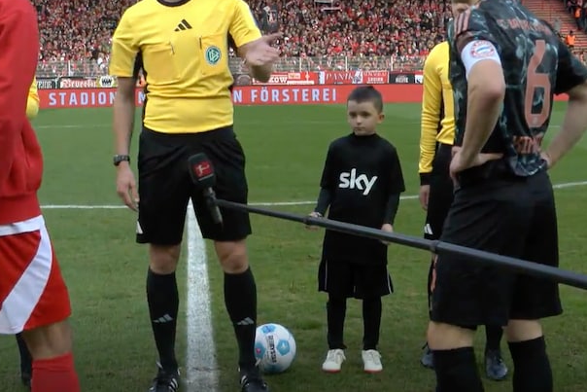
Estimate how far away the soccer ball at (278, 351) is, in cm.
468.8
